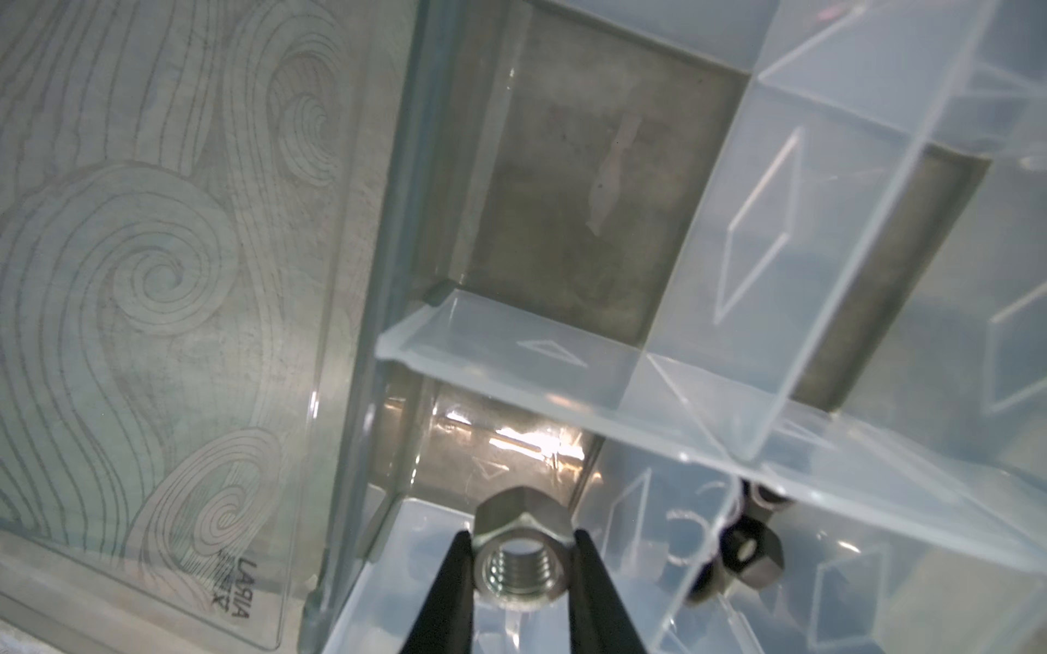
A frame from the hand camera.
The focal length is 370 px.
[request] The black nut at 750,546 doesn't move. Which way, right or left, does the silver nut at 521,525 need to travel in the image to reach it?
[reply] right
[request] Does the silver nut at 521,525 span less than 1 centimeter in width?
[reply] no
